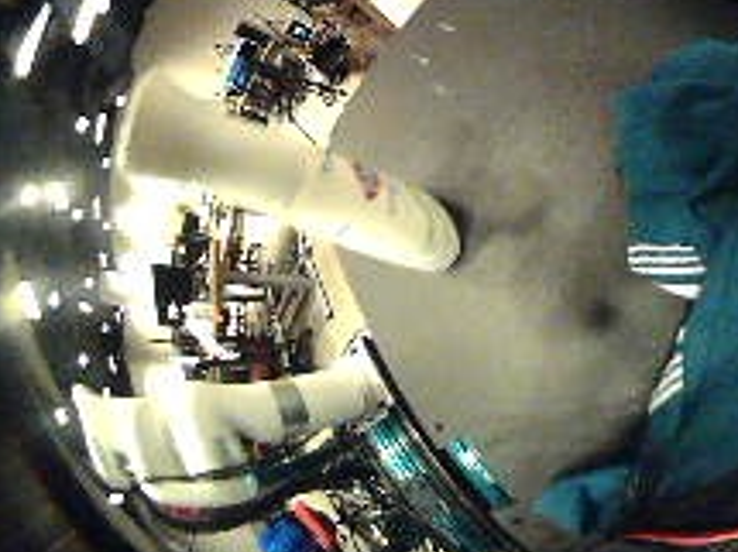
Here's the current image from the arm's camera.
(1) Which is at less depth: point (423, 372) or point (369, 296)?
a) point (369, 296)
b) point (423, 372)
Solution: b
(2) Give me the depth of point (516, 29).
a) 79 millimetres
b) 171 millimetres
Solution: b
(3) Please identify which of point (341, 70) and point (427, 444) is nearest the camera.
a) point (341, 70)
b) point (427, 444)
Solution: b
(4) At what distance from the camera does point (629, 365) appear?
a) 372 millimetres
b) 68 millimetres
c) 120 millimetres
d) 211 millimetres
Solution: c
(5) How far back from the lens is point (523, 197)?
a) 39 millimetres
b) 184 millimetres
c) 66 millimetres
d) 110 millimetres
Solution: b
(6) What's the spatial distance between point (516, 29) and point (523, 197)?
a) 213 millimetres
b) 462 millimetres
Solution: a
